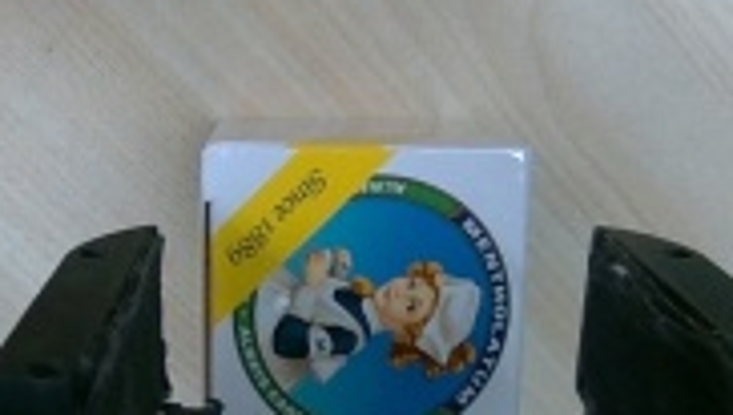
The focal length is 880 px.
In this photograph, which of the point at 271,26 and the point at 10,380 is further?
the point at 271,26

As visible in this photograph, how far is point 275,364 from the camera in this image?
118mm

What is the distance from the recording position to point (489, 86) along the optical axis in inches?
7.10

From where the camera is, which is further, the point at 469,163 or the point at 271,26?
the point at 271,26

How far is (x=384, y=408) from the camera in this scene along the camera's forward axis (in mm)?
120

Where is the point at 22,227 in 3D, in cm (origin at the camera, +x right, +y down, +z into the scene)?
(-7.0, 0.4, 17.2)

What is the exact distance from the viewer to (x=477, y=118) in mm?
181

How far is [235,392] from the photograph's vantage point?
118mm

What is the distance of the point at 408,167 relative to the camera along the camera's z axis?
0.379 feet

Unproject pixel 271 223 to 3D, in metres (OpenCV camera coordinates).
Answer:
(-0.013, 0.002, 0.115)

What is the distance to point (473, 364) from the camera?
0.12 metres

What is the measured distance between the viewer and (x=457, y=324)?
0.393ft

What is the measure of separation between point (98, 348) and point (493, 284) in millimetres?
61

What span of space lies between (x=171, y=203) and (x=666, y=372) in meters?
0.11

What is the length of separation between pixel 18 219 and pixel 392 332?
3.63 inches

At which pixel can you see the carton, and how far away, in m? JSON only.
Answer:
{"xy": [364, 300], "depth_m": 0.117}

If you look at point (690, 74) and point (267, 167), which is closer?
point (267, 167)

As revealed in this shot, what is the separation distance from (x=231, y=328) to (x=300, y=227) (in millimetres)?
17
